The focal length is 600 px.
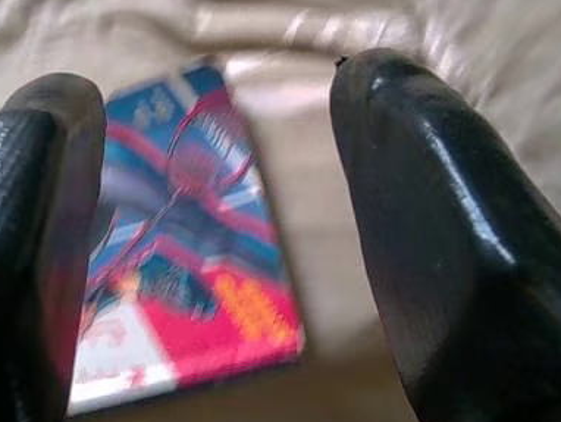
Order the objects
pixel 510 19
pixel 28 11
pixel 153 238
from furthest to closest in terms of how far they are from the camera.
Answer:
pixel 28 11, pixel 153 238, pixel 510 19

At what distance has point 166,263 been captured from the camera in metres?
0.252

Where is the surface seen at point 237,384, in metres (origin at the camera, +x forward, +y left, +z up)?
(0.238, 0.018, -0.070)

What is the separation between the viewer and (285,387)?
0.239 m

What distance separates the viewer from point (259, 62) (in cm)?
31.2

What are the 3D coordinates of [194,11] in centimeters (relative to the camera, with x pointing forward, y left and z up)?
(33.9, 5.1, 11.8)

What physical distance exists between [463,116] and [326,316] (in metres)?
0.180

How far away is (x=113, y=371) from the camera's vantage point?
0.766 ft

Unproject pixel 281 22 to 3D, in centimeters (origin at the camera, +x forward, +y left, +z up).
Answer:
(32.3, 0.0, 10.4)

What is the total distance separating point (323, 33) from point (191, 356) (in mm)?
182

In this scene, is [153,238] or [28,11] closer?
[153,238]

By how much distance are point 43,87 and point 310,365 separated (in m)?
0.186

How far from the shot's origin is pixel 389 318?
8.2 cm

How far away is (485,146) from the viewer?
2.64 inches

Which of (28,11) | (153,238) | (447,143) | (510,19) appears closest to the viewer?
(447,143)

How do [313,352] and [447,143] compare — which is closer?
[447,143]

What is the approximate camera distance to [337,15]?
31.9cm

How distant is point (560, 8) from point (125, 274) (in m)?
0.193

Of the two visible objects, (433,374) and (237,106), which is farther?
(237,106)

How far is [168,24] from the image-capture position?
1.104 feet

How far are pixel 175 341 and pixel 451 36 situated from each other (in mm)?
166

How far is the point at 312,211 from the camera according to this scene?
26.3 cm

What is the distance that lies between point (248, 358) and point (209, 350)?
16 mm
